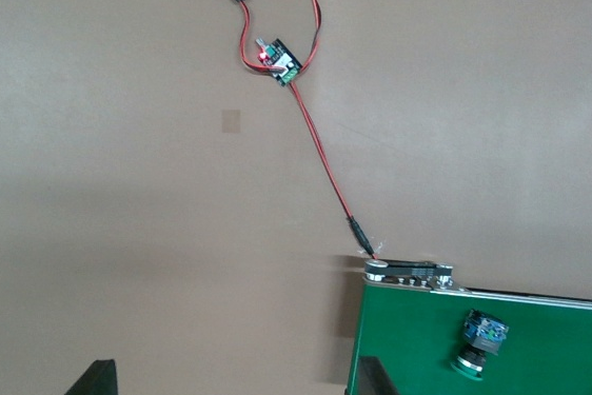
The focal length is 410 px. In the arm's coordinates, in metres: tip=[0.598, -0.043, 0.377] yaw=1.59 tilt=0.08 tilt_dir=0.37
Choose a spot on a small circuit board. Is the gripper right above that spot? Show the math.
Small circuit board: at (275, 55)
Spot straight below the gripper: (250, 214)
Gap right in the picture ≈ 0.037 m
Gap up in the picture ≈ 0.201 m
Picture right, in the arm's axes = (cos(yaw), sin(yaw)) = (cos(1.59), sin(1.59)) = (-0.019, 1.000)
Picture up, in the arm's axes = (-sin(yaw), cos(yaw)) = (-1.000, -0.019)
Move = gap right · picture right + gap up · picture up = 0.037 · (-0.019, 1.000) + 0.201 · (-1.000, -0.019) = (-0.202, 0.033) m
New position = tip + move = (0.598, -0.043) + (-0.202, 0.033) = (0.396, -0.010) m
Length of the move = √((-0.202)² + 0.033²) = 0.205 m
Lined up (within 0.02 m)? 0.205 ≥ 0.02, so no
